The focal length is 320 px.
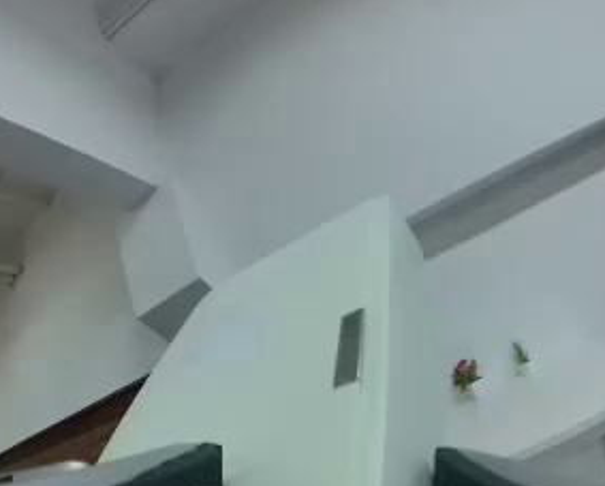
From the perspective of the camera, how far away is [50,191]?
2.354m

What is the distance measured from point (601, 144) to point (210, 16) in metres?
2.218

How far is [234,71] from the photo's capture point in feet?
5.746

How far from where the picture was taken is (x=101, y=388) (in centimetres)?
171.6

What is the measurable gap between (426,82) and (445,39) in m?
0.268

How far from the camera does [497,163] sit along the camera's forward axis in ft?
3.631

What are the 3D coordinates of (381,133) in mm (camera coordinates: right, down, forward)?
(325, -462, 1316)

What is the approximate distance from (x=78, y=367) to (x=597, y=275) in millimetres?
2915

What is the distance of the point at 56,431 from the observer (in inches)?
81.15

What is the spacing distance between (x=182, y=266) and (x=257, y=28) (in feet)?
4.766

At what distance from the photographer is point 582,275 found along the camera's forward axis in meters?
1.020

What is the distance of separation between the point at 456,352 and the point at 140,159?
1.685 metres

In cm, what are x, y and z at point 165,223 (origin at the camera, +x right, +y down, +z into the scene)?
(-62.1, -9.6, 142.7)

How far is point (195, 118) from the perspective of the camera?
1.778 metres

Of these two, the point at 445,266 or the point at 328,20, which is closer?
the point at 445,266

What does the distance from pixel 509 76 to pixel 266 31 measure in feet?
4.322

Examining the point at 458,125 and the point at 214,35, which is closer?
the point at 458,125

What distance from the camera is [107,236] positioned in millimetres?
1939

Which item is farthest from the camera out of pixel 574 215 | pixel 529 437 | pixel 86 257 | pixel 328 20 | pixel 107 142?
pixel 86 257

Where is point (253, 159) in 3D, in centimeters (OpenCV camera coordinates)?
(-23.5, -40.1, 154.2)

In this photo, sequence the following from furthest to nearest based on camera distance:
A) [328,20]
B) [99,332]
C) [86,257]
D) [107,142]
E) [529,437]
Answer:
[86,257], [99,332], [328,20], [107,142], [529,437]

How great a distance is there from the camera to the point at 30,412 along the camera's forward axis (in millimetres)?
2037

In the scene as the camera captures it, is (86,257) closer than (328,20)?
No
